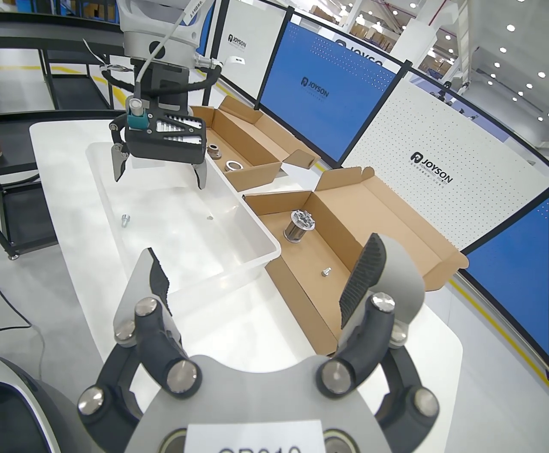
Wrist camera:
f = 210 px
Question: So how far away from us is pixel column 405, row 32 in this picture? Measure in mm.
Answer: 3656 millimeters

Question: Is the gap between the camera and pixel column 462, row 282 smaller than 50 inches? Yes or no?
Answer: No

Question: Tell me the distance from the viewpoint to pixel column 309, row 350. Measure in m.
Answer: 0.317 meters

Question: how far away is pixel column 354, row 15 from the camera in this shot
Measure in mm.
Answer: 4084 millimeters

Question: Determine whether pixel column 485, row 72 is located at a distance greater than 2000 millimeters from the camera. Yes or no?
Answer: Yes

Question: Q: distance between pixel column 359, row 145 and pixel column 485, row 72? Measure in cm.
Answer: 441.6 centimeters

